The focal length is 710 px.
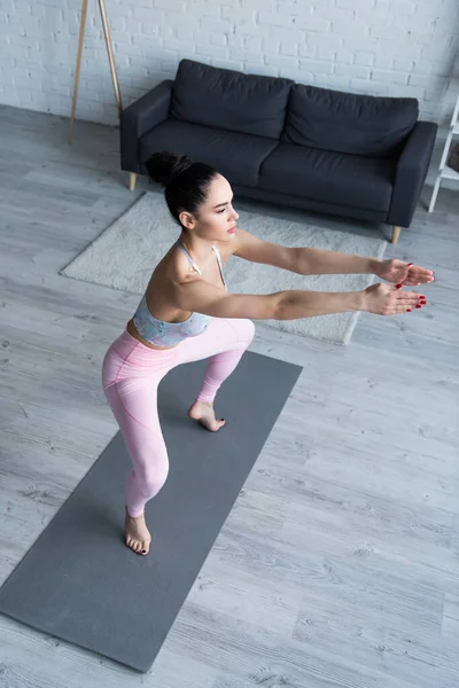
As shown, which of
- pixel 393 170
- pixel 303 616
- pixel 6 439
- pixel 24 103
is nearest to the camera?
pixel 303 616

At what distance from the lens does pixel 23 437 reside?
106 inches

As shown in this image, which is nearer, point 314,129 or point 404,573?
point 404,573

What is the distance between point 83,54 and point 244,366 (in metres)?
3.06

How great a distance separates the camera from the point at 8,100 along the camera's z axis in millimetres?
5426

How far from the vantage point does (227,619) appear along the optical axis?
2168 mm

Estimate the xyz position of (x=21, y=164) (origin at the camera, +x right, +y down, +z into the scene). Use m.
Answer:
(-1.36, -1.17, 4.62)

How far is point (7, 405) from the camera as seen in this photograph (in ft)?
9.30

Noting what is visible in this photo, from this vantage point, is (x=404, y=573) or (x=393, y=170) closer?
(x=404, y=573)

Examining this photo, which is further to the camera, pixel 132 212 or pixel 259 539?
pixel 132 212

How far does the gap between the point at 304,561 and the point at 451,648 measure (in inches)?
20.1

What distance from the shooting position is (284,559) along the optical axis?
2352 millimetres

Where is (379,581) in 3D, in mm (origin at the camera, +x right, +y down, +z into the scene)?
(486, 773, 2301)

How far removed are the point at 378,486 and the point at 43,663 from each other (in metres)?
1.29

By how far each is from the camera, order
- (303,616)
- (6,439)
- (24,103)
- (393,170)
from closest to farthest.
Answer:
(303,616)
(6,439)
(393,170)
(24,103)

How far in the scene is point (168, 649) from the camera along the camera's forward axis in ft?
6.84

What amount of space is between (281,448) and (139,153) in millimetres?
2245

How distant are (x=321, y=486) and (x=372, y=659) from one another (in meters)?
0.66

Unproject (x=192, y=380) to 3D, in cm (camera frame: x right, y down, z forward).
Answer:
(-16, 15, 302)

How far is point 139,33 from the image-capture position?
4766mm

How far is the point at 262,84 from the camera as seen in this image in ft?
14.3

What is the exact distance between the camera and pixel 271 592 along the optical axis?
2.25 meters

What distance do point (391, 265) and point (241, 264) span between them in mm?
1864
